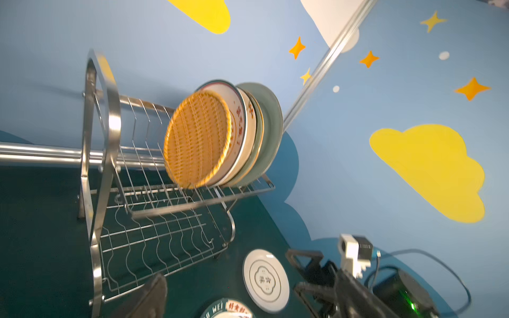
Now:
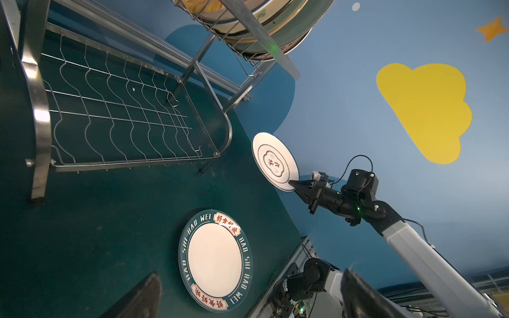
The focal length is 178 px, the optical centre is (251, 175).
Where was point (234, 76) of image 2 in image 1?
hidden
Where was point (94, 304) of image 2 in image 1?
out of view
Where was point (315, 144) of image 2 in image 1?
[326, 209]
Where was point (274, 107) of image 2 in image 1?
[282, 177]
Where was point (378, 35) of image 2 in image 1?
[360, 108]
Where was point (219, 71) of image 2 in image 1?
hidden
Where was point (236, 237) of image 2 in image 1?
out of view
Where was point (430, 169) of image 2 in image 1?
[458, 229]
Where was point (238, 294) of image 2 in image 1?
out of view
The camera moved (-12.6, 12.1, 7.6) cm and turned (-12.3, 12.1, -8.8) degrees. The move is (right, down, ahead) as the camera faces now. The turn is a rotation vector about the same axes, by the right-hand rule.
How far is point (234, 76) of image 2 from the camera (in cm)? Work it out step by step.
In image 1: hidden, so can't triangulate
Estimated depth: about 78.4 cm
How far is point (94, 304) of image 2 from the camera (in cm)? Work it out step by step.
In image 1: out of view, so can't triangulate
Estimated depth: about 23.1 cm
